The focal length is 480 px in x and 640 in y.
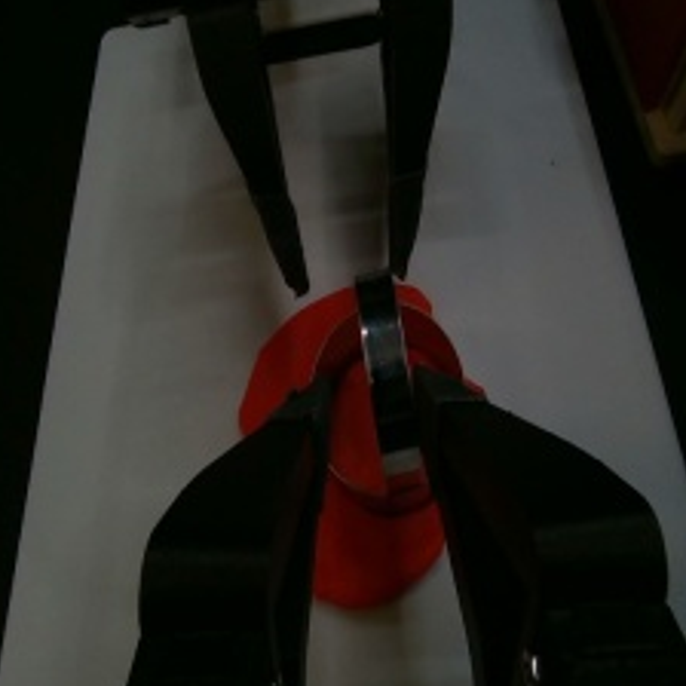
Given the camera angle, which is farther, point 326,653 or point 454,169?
point 454,169

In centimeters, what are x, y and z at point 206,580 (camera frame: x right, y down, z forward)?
(-2.0, 2.6, 7.1)

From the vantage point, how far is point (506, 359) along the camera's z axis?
20.8cm

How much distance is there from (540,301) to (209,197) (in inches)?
6.79

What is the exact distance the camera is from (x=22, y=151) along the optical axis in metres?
0.288

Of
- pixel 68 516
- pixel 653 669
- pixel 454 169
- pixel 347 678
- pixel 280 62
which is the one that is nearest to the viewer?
pixel 653 669

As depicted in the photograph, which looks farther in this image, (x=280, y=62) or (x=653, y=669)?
(x=280, y=62)

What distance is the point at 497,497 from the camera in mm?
83

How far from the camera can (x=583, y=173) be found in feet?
0.767

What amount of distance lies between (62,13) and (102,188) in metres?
0.134

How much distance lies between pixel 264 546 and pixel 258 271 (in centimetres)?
17.6

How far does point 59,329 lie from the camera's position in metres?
0.242

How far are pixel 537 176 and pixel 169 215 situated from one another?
0.628 ft

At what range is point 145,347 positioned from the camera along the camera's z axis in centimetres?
23.2

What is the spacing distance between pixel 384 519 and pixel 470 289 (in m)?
0.089

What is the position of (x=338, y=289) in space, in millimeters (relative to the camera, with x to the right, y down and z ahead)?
(-2, -19, 230)

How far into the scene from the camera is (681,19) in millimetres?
197

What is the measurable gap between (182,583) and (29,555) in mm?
180

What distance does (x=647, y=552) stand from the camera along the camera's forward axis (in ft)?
0.230

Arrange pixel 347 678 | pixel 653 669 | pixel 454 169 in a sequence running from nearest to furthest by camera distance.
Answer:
pixel 653 669, pixel 347 678, pixel 454 169

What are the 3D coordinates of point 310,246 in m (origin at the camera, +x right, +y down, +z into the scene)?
(-0.016, -0.036, 0.239)

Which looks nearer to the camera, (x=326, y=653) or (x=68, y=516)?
(x=326, y=653)

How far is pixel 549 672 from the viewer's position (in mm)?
68
